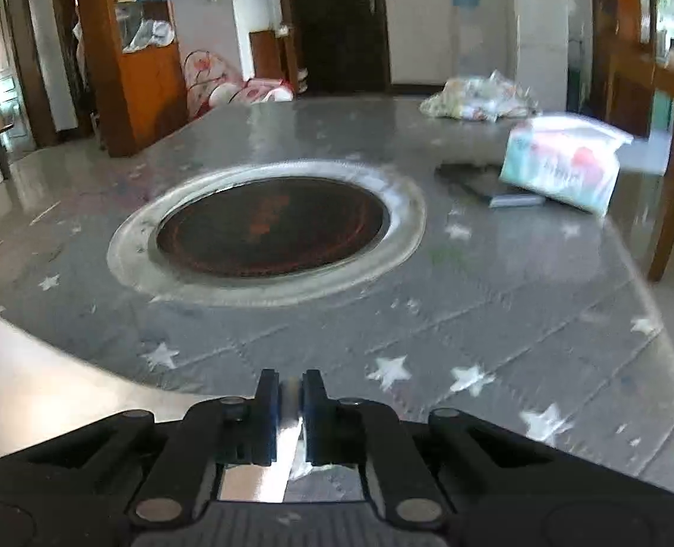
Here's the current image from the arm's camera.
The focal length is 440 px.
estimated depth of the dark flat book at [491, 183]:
43.5cm
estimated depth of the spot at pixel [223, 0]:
306.7cm
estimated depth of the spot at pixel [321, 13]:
386.4cm
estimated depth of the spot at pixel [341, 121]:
70.9cm
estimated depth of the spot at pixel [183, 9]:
313.1cm
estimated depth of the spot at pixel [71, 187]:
266.0cm
